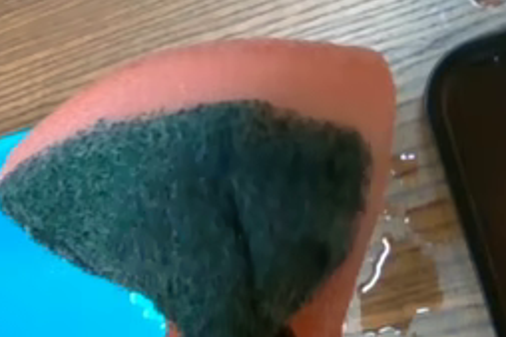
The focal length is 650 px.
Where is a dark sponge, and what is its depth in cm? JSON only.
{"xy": [198, 202], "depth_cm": 8.4}
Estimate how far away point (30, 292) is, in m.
0.353
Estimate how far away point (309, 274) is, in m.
0.086
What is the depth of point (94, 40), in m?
0.344
